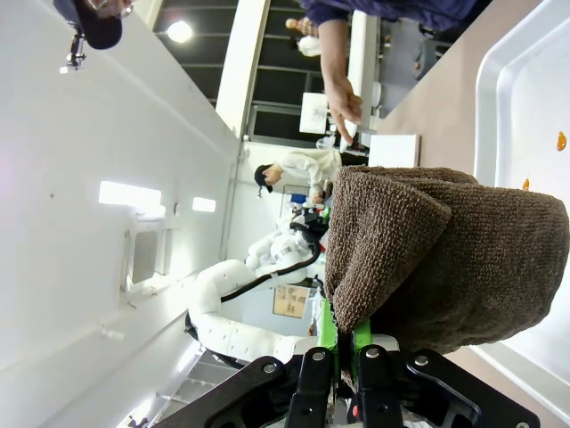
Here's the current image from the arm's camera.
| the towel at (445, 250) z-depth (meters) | 0.12 |
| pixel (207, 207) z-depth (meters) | 4.76 |
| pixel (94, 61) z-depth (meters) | 1.88 |
